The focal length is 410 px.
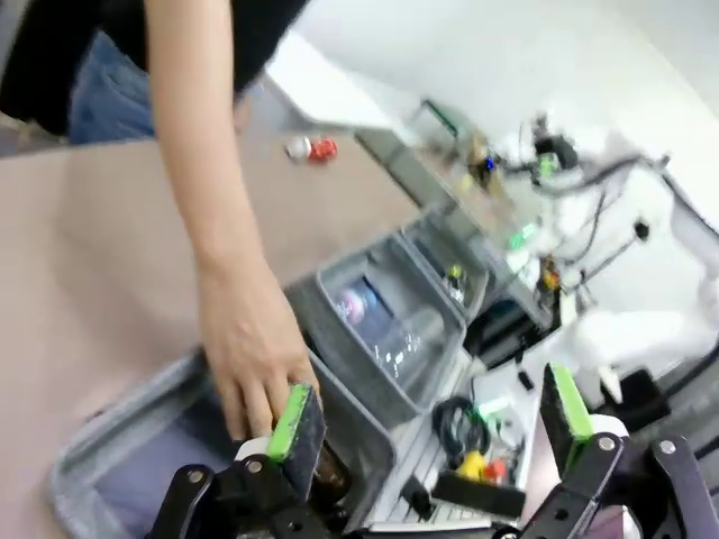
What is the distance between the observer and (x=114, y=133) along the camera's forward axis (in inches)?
22.90

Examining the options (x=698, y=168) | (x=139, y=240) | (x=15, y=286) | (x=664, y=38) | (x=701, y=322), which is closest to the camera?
(x=15, y=286)

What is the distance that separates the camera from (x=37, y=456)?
0.782 feet

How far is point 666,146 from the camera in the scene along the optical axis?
2.332 metres

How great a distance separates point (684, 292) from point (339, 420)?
3.193 meters

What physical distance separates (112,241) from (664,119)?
3349 mm

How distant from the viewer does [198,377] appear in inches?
15.27

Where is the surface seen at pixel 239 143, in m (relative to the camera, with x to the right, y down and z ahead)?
(-0.232, -0.255, 0.734)

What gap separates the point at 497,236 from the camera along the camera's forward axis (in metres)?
2.027

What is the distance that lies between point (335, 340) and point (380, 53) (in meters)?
2.636

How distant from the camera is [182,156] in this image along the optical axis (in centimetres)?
31.3

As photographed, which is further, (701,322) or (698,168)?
(698,168)

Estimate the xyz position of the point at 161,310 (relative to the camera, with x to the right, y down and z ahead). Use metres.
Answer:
(-0.223, 0.039, 0.418)

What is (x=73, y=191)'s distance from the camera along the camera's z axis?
0.414m

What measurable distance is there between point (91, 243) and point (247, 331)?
9.80 inches

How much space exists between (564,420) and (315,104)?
46.97 inches

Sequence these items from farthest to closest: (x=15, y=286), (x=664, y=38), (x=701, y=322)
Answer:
(x=664, y=38) → (x=701, y=322) → (x=15, y=286)

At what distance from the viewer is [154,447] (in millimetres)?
316

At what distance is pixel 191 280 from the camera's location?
0.473 m

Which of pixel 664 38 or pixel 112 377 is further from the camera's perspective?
pixel 664 38

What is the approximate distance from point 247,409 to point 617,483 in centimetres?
29.5

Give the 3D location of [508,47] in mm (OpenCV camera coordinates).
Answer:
(1137, -1753, 2651)
